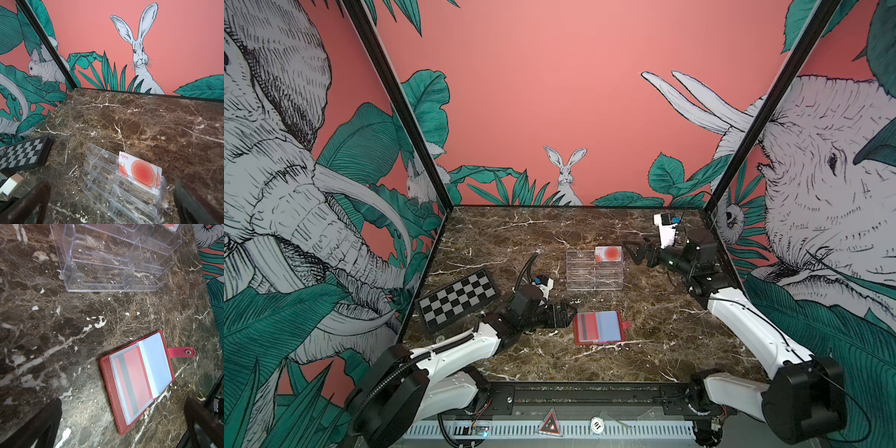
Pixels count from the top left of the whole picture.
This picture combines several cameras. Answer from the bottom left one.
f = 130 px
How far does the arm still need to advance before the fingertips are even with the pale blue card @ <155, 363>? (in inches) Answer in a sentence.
Counting only the direction the gripper points, the pale blue card @ <155, 363> is ahead of the jaw tips by 4.7 in.
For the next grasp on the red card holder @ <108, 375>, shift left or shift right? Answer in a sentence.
The side of the gripper that the red card holder @ <108, 375> is on is the left.
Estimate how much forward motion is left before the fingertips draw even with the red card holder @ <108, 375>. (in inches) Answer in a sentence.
The approach-axis offset between the TCP and the red card holder @ <108, 375> is 2.5 in.
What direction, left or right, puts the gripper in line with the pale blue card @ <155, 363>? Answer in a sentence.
To line up with the pale blue card @ <155, 363>, the gripper must shift right.
